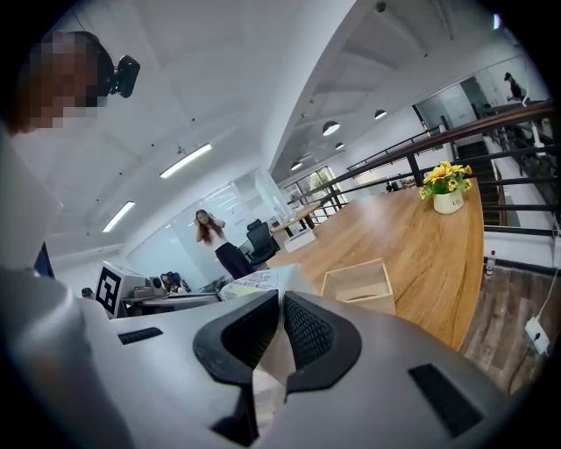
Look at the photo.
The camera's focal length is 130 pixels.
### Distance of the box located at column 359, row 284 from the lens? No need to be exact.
About 1 foot

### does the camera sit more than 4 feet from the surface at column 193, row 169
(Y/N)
Y

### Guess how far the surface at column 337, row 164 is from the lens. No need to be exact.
About 21 feet

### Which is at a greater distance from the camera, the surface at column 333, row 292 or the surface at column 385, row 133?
The surface at column 385, row 133

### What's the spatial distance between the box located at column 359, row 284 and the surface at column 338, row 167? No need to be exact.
About 24 feet

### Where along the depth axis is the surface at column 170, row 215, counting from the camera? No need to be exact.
About 10 feet

